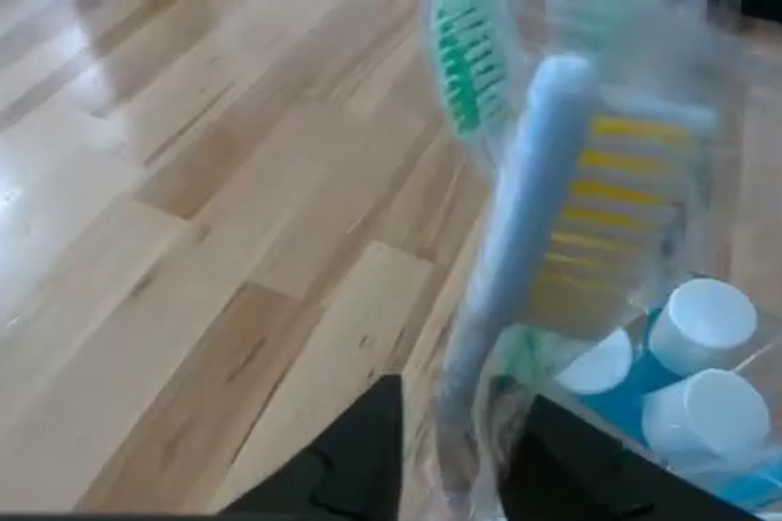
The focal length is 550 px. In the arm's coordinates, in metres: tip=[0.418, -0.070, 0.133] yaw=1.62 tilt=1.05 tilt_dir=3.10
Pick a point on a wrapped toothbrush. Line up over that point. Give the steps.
Wrapped toothbrush: pixel (525, 255)
Spot straight below the gripper: (442, 406)
Error right in the image ~ 0.001 m
Error up in the image ~ -0.004 m
Image right, in the arm's axes = (cos(yaw), sin(yaw)) = (cos(1.62), sin(1.62)) = (-0.049, 0.999)
Image up, in the arm's axes = (-sin(yaw), cos(yaw)) = (-0.999, -0.049)
Move = error right * image right + error up * image up = 0.001 * (-0.049, 0.999) + (-0.004) * (-0.999, -0.049) = (0.004, 0.001) m
New position = tip + move = (0.418, -0.070) + (0.004, 0.001) = (0.422, -0.069) m
Length of the move = sqrt(0.004**2 + 0.001**2) = 0.004 m
Lined up already (within 0.02 m)? 0.004 < 0.02, so yes
